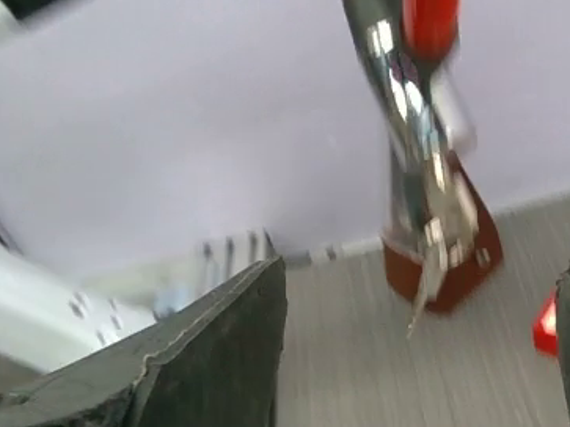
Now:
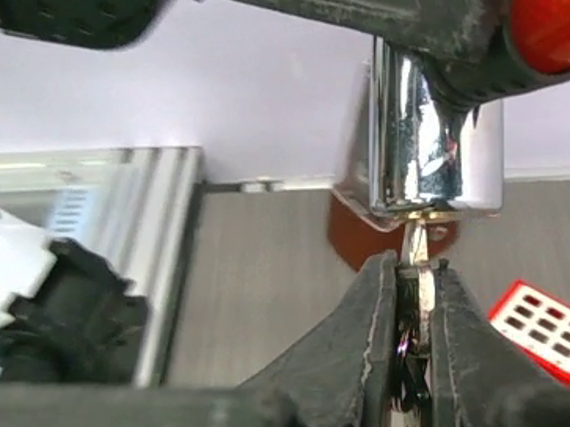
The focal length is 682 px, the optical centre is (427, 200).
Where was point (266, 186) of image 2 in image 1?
[329, 254]
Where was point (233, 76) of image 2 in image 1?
[283, 163]
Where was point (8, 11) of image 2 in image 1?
moved
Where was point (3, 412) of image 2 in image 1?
on the gripper
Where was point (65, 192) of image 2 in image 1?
[162, 292]
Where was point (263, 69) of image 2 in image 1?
[306, 152]
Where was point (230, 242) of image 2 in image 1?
[306, 305]
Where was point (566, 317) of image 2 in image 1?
out of view
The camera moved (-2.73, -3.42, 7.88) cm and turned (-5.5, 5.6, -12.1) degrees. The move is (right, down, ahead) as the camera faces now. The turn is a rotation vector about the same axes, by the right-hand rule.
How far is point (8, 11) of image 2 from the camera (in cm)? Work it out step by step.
In image 1: it moved, so can't triangulate
Depth ≈ 24.9 cm
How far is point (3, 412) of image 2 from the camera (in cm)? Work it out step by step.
In image 1: it moves with the camera, so can't triangulate
Depth ≈ 3.4 cm
